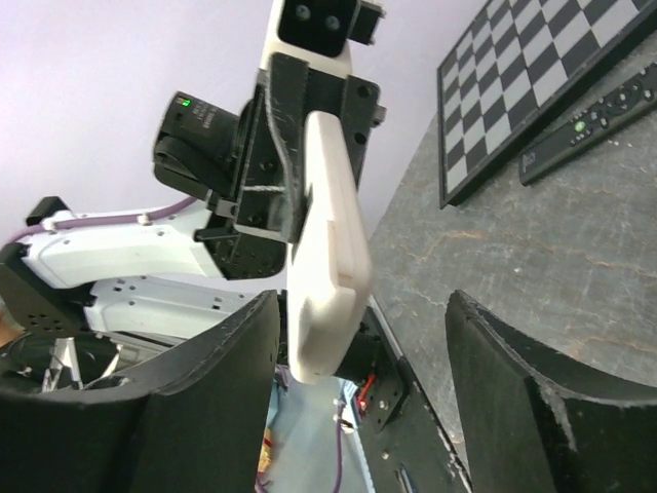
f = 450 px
(1) How far away from the viewer does the surface at 469,342 sit? (in cm) Number only.
Solution: 10.7
(2) How much distance separates the camera from the surface at 429,416? (in cm) Number only.
Solution: 43.1
(3) Quick one: the surface at 303,218 nearer the lens than the surface at 440,180? Write 1 for yes and 0 for no.
Solution: 1
(4) What's the as-the-crow-flies distance from the surface at 71,293 to the surface at 469,342? (in cm) Number only.
Solution: 46.4
(5) What distance separates the surface at 440,180 from the surface at 490,280? (in cm) Number only.
Solution: 17.5
(6) How far away does the surface at 71,293 sit from the point where this was shot? (in cm) Number only.
Solution: 46.8
